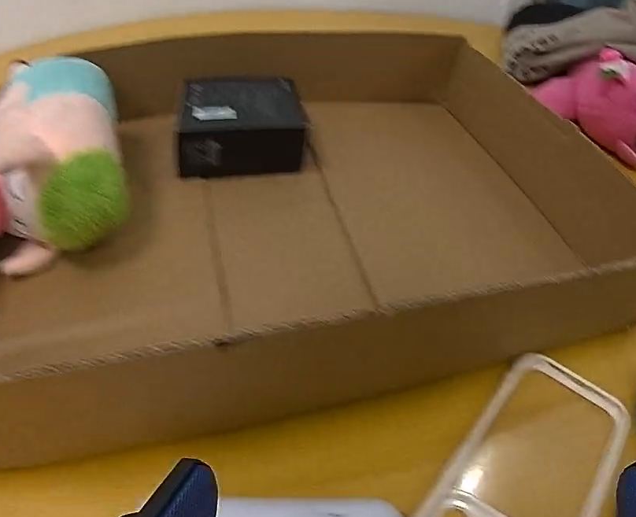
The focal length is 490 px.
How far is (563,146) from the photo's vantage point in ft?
1.11

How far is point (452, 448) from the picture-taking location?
216 millimetres

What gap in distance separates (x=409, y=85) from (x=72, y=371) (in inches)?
17.86

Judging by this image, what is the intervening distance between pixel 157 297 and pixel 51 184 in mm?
94

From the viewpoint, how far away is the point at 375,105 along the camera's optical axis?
0.50m

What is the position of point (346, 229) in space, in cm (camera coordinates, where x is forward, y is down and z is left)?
(33.1, -2.0, -1.9)

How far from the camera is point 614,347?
27.0 cm

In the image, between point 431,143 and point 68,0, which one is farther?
point 68,0

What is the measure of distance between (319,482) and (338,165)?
10.33 inches

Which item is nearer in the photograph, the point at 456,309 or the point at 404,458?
the point at 456,309

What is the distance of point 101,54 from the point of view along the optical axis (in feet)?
1.26

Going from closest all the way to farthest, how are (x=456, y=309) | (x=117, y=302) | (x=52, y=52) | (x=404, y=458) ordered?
(x=456, y=309) < (x=404, y=458) < (x=117, y=302) < (x=52, y=52)

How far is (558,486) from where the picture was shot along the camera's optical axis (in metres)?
0.20

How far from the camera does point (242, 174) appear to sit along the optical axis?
370mm

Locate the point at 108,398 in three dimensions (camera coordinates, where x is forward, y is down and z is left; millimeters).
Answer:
(163, 48, 80)

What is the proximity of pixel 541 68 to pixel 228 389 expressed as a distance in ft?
2.11

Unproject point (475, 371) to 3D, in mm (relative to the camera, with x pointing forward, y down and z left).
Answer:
(252, 62, -87)

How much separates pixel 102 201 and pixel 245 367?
15.5cm

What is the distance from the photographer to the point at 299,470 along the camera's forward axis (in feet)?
0.68

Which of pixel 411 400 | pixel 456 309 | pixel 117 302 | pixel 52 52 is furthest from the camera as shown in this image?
pixel 52 52

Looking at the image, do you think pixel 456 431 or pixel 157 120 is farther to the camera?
pixel 157 120

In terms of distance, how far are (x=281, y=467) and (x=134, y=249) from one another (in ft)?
0.57

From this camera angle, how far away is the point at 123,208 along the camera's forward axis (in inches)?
11.02
